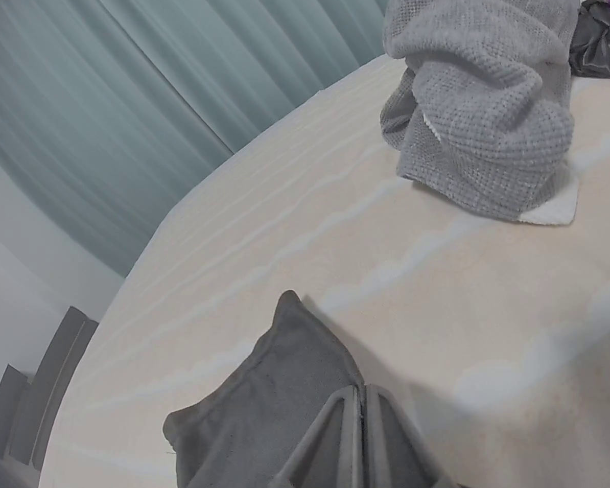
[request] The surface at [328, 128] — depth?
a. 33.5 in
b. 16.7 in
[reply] b.
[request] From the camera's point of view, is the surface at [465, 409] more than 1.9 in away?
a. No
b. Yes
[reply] b.
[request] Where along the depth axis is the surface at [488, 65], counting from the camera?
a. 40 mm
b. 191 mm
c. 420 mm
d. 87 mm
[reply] d.
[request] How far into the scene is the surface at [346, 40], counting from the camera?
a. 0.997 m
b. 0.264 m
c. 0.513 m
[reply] a.
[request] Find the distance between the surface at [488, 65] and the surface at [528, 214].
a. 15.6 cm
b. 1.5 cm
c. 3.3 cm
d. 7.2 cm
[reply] d.
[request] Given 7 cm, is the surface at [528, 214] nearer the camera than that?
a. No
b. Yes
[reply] a.
